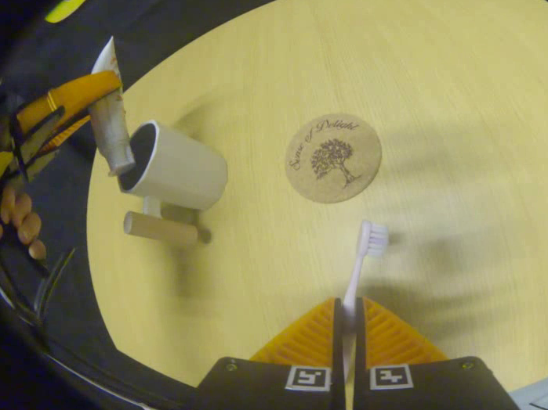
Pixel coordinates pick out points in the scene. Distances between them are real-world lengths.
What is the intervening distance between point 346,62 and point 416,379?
1.043 ft

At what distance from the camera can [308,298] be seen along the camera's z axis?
0.666 ft

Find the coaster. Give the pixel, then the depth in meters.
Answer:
(333, 158), 0.216 meters

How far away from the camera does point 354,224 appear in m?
0.199

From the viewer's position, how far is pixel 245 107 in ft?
0.968

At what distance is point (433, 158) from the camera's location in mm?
179

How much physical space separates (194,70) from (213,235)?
0.370 m

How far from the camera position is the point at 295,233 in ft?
0.729

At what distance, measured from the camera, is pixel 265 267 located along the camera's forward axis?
0.751ft

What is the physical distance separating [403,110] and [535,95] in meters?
0.152

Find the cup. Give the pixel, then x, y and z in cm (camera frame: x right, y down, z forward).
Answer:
(173,170), at (-8.8, -3.3, 20.8)

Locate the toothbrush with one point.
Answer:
(361, 260)

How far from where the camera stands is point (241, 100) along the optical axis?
304mm

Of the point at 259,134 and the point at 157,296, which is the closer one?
the point at 259,134

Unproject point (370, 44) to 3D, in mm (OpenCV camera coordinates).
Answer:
(100, -224, 242)

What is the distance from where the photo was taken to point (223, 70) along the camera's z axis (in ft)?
1.189

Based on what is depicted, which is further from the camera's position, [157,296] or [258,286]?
[157,296]

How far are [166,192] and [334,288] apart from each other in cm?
17.1

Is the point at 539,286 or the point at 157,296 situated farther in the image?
the point at 157,296

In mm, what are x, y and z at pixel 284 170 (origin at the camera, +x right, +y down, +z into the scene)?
(9, -38, 243)
